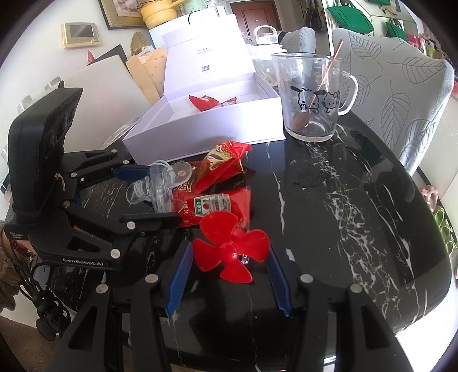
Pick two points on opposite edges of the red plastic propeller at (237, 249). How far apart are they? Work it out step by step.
Physical size ≈ 4.0 cm
Edge pixels: (206, 237), (264, 260)
Size in pixels = √((264 − 206)² + (260 − 237)²) = 62 px
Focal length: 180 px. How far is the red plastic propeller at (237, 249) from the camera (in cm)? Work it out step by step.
Depth = focal length × physical size / size in pixels = 180 × 4.0 / 62 = 11.6 cm
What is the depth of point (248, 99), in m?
0.336
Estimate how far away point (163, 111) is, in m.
0.342
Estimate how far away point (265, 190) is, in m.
0.167
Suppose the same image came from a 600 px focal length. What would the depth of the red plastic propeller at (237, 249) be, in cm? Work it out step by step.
Depth = focal length × physical size / size in pixels = 600 × 4.0 / 62 = 38.7 cm
